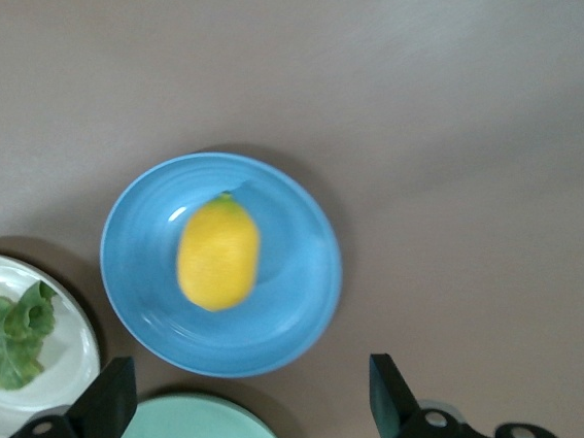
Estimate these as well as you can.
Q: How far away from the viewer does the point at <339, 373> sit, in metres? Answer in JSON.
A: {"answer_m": 0.377}
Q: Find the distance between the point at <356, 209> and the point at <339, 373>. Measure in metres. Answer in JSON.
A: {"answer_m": 0.159}
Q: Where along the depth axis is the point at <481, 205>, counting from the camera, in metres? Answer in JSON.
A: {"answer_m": 0.326}
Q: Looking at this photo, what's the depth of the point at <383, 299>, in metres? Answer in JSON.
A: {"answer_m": 0.354}
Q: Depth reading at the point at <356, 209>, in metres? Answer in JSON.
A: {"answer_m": 0.334}
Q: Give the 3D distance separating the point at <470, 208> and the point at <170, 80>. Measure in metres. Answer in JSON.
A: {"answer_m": 0.264}
